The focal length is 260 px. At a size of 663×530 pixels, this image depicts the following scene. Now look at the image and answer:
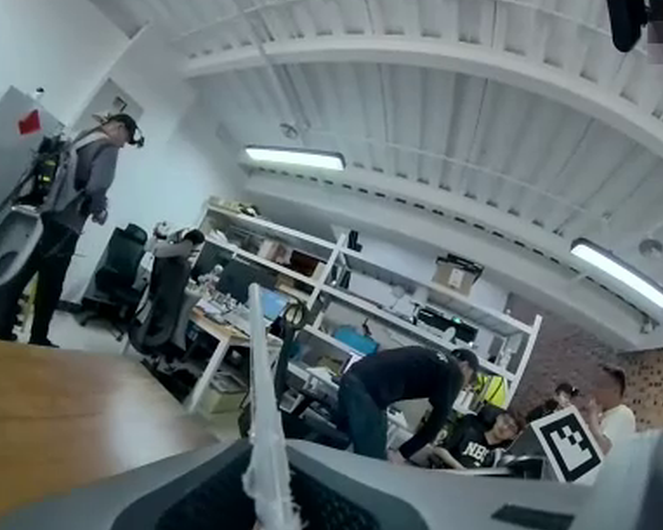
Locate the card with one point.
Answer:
(261, 419)

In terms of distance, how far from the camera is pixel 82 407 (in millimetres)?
264

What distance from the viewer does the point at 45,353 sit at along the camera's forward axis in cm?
30.4

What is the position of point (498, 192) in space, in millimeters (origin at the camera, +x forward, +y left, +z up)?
(2468, -1626, 718)

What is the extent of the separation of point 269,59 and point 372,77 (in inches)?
30.83

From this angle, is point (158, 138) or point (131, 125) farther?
point (158, 138)

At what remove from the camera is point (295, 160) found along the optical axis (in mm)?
2639

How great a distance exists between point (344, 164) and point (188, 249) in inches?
63.30

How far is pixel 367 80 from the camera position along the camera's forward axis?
1.98 meters

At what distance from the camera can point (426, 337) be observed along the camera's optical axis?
7.438 feet

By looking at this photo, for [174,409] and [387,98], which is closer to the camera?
[174,409]

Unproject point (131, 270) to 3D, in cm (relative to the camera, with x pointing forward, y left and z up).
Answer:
(227.4, 209.9, 0.0)

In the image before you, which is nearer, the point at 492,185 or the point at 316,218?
the point at 492,185

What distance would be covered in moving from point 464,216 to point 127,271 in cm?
361.9

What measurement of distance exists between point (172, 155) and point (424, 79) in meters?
2.54

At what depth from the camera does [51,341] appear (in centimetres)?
116.3

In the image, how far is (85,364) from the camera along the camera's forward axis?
14.60 inches

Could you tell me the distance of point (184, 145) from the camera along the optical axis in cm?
264.2
